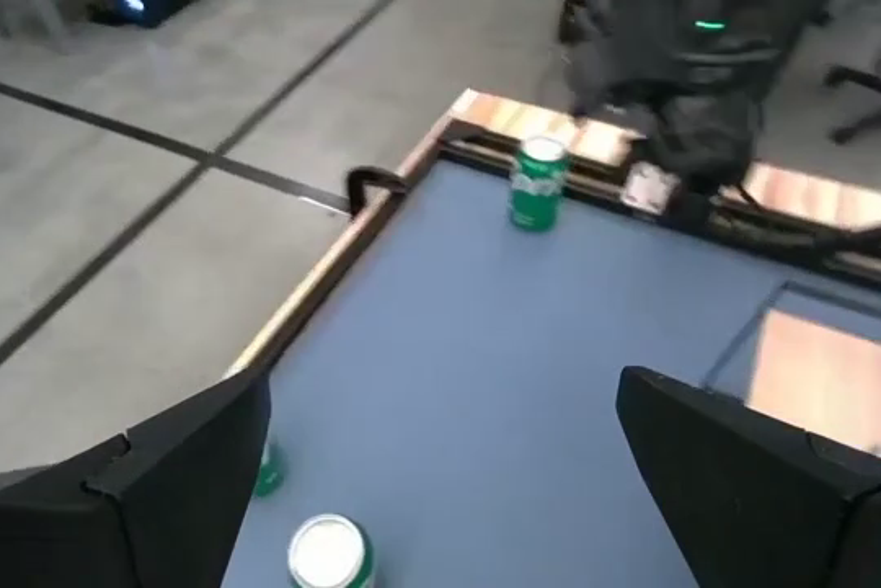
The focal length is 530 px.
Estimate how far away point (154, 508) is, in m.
0.07
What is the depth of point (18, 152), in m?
2.36
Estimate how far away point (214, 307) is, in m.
1.75
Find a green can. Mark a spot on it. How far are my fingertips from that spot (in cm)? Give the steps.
Where the fingertips would meet: at (445, 390), depth ≈ 11.0 cm
Green can: at (542, 160), depth ≈ 62.2 cm
Ahead = object depth − fingertip depth = 62.2 − 11.0 = 51.2 cm
Right of the fingertips ≈ 16.2 cm
Down from the fingertips ≈ -18.2 cm
Straight-line distance = √(ahead² + right² + down²) = √(51.2² + 16.2² + (-18.2)²) = 56.7 cm
